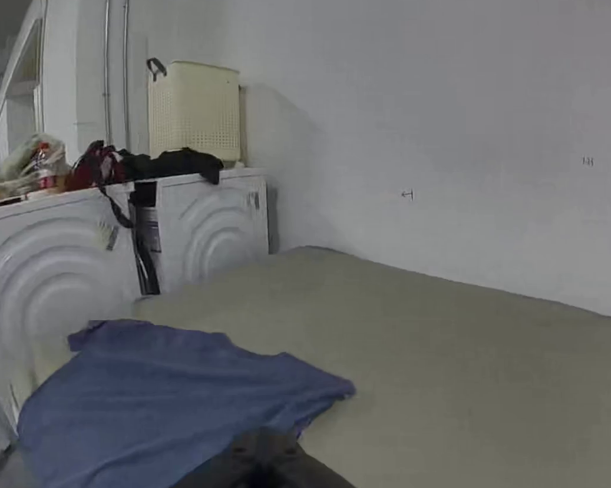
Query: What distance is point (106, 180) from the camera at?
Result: Looks like 33.3in.
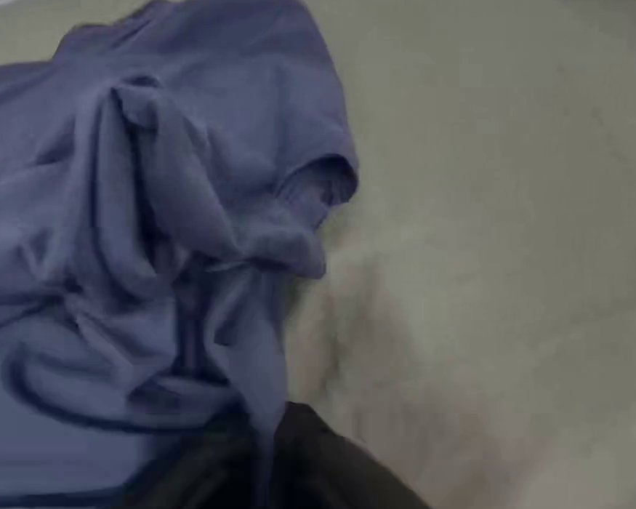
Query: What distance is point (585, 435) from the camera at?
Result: Looks like 4.5in.
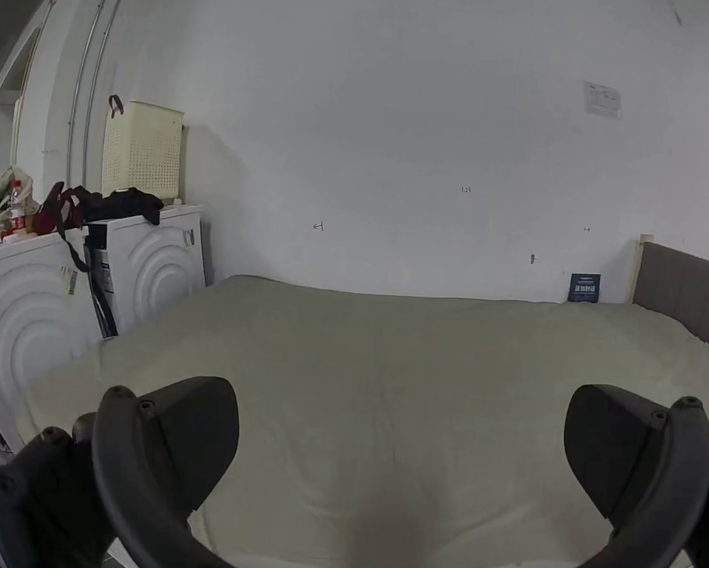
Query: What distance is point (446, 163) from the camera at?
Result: Looks like 43.0in.
